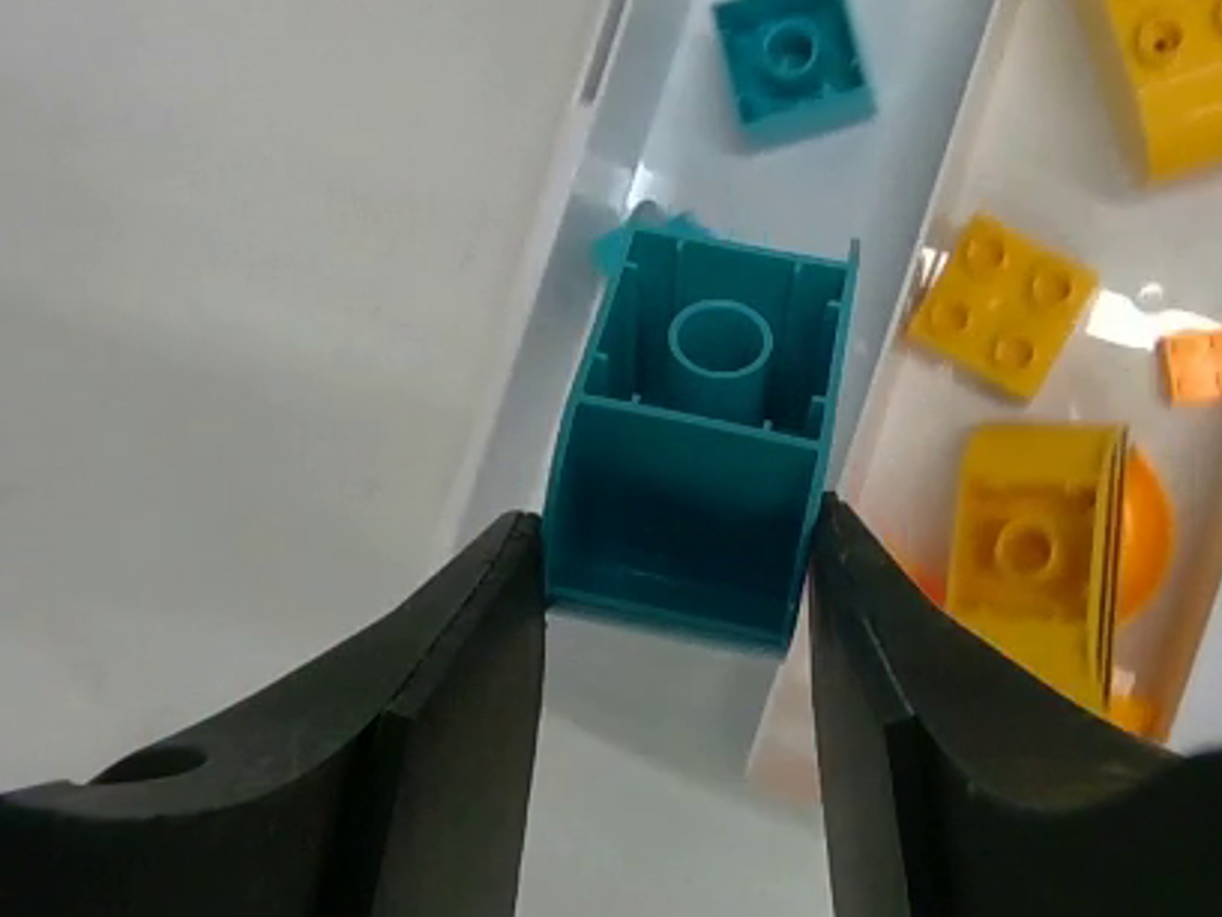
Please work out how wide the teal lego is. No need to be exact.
3cm
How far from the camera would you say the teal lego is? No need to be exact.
14cm
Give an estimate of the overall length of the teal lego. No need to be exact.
5cm
